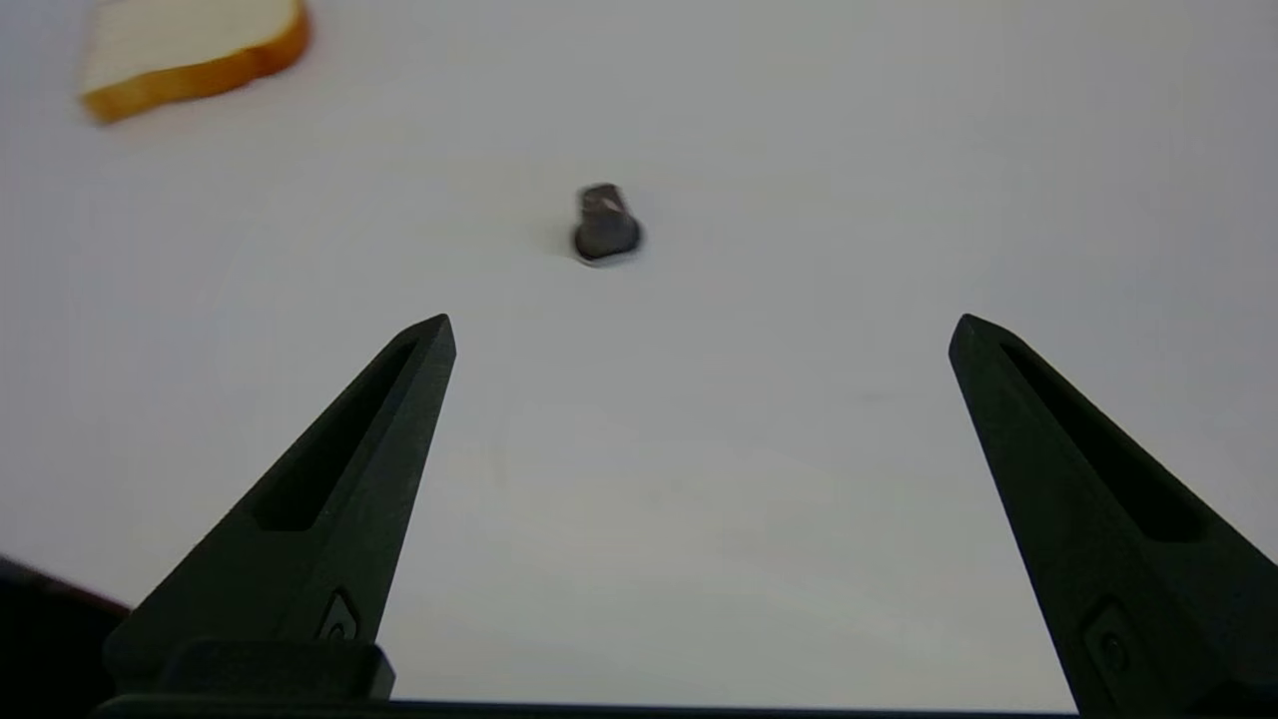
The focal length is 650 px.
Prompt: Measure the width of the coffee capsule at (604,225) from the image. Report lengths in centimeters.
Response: Close to 2.7 cm.

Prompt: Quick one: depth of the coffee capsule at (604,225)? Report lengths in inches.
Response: That's 11.1 in.

